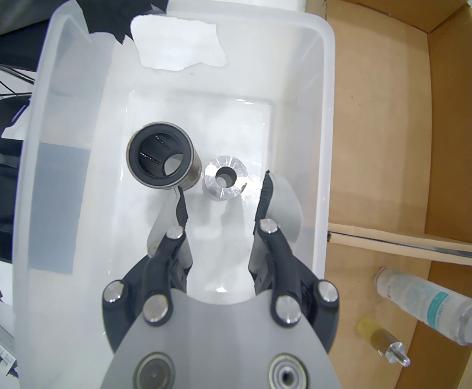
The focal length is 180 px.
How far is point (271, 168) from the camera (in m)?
0.207
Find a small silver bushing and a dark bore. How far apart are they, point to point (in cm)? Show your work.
Small silver bushing: pixel (225, 178), depth ≈ 16.1 cm
Dark bore: pixel (162, 157), depth ≈ 17.0 cm
Offset in the image plane ≈ 6.5 cm
Depth offset = 17.0 − 16.1 = 0.9 cm
Total distance = √(offset in the image plane² + depth offset²) = √(6.5² + 0.9²) = 6.6 cm
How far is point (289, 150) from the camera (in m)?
0.167
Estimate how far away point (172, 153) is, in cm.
17.3
